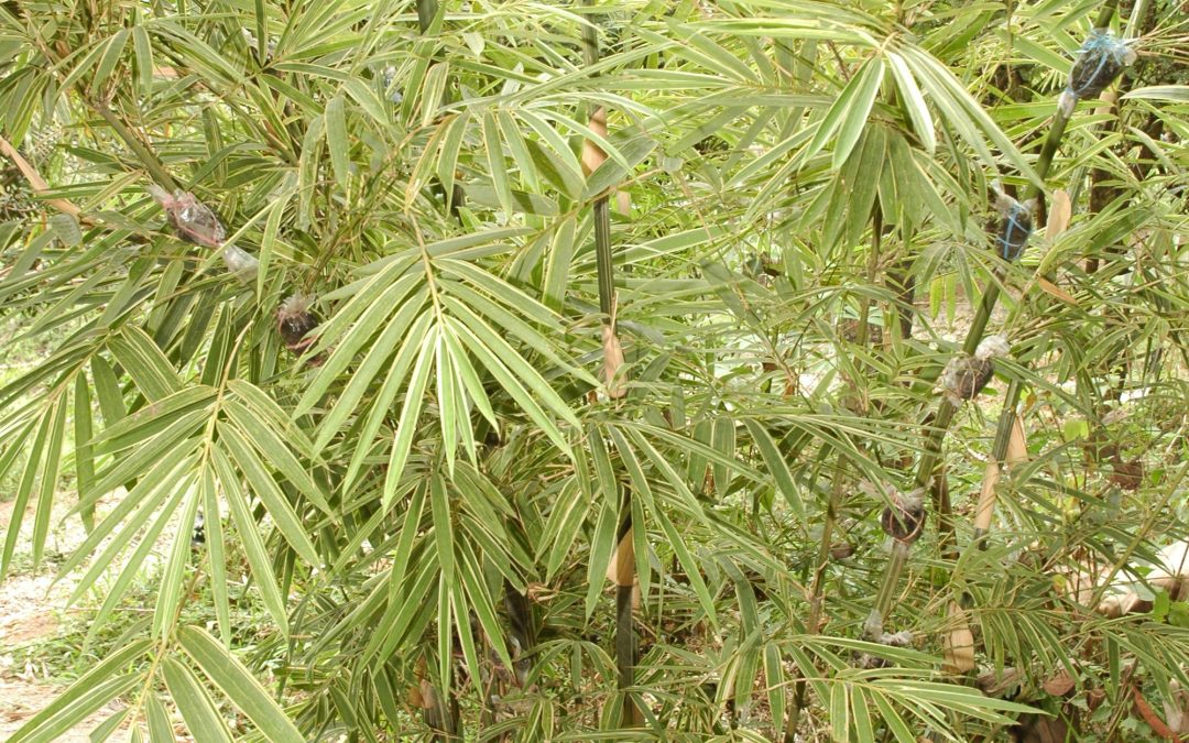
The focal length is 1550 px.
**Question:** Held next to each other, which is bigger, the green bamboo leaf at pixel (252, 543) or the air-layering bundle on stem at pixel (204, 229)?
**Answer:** green bamboo leaf

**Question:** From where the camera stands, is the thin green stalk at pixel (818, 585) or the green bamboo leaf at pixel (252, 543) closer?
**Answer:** green bamboo leaf

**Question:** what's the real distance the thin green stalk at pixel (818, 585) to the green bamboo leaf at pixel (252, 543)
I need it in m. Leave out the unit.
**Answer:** 0.93

